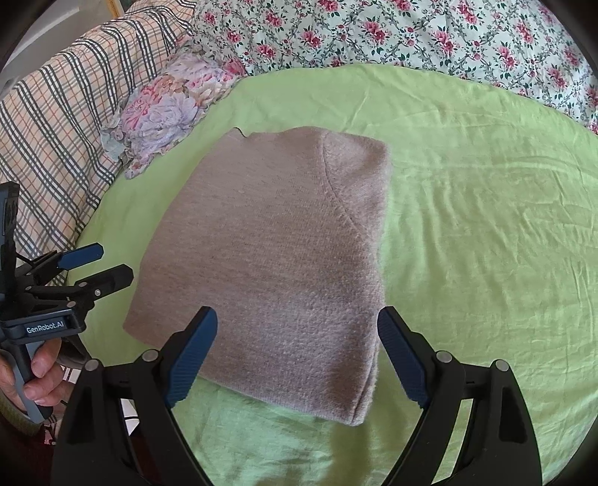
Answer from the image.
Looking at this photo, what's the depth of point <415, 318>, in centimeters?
About 15.6 centimeters.
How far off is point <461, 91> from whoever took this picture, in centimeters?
About 26.3 centimeters.
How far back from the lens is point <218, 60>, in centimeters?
About 48.7 centimeters.
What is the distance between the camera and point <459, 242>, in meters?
About 0.179 meters.
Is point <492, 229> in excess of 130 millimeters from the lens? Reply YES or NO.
YES.
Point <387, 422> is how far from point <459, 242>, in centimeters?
About 16.9 centimeters.
